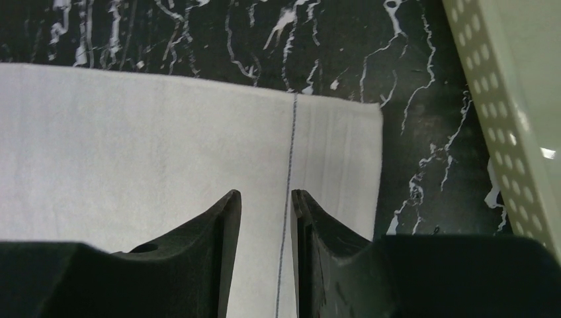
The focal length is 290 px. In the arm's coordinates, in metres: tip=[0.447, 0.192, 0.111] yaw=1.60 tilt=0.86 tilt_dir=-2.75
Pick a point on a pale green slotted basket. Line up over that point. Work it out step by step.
Pale green slotted basket: pixel (515, 114)
Going straight down, the gripper lands at: (309, 173)
Offset right in the image: about 0.111 m
Offset up in the image: about 0.041 m
Image right, in the arm's axes = (cos(yaw), sin(yaw)) = (cos(1.60), sin(1.60)) = (-0.029, 1.000)
Image up, in the arm's axes = (-sin(yaw), cos(yaw)) = (-1.000, -0.029)
Move = offset right * image right + offset up * image up = 0.111 * (-0.029, 1.000) + 0.041 * (-1.000, -0.029) = (-0.044, 0.110) m
Target = tip + move = (0.447, 0.192) + (-0.044, 0.110) = (0.403, 0.302) m
Length of the move = sqrt((-0.044)^2 + 0.110^2) = 0.118 m
Lined up to begin with (within 0.02 m)? 0.118 >= 0.02, so no
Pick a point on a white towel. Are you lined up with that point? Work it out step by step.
White towel: pixel (129, 146)
Going straight down, the gripper lands at: (309, 173)
Offset right in the image: about -0.189 m
Offset up in the image: about 0.021 m
Image right, in the arm's axes = (cos(yaw), sin(yaw)) = (cos(1.60), sin(1.60)) = (-0.029, 1.000)
Image up, in the arm's axes = (-sin(yaw), cos(yaw)) = (-1.000, -0.029)
Move = offset right * image right + offset up * image up = -0.189 * (-0.029, 1.000) + 0.021 * (-1.000, -0.029) = (-0.016, -0.190) m
Target = tip + move = (0.447, 0.192) + (-0.016, -0.190) = (0.431, 0.002) m
Length of the move = sqrt((-0.016)^2 + (-0.190)^2) = 0.191 m
Lined up (within 0.02 m)? 0.191 >= 0.02, so no
